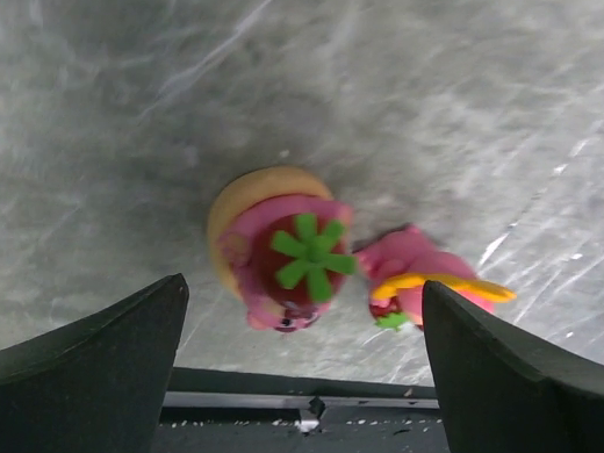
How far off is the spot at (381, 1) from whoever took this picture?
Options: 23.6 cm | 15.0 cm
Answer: 15.0 cm
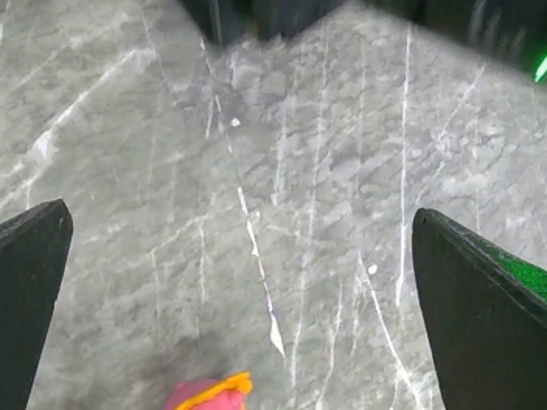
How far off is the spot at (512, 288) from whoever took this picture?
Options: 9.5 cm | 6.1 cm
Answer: 9.5 cm
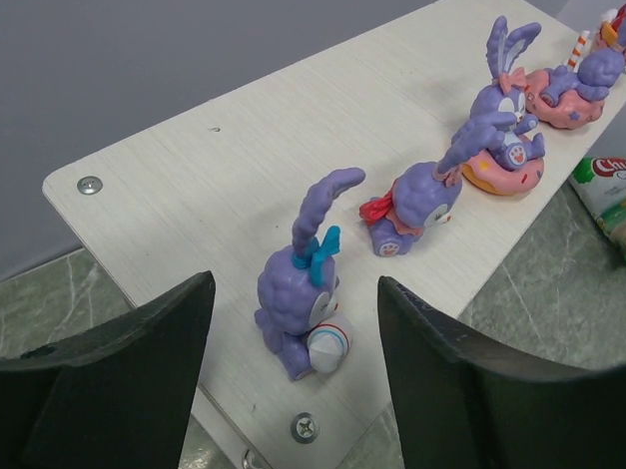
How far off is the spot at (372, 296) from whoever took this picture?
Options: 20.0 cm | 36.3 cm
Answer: 20.0 cm
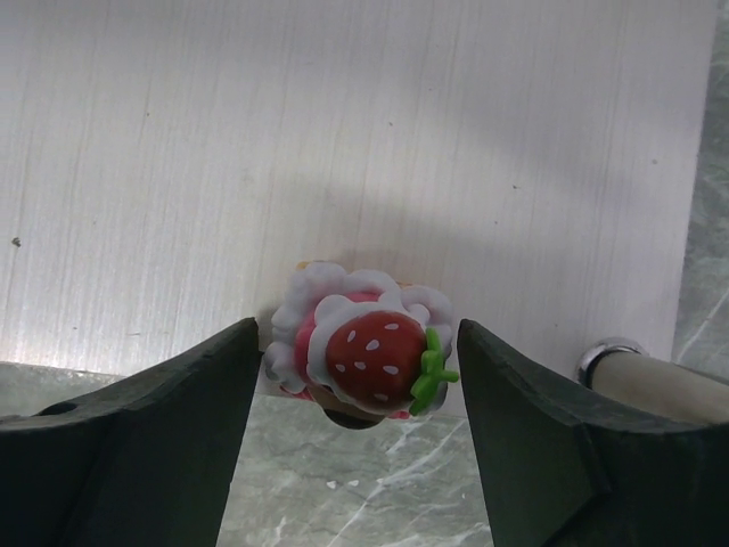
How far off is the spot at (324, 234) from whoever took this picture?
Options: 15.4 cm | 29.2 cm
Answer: 15.4 cm
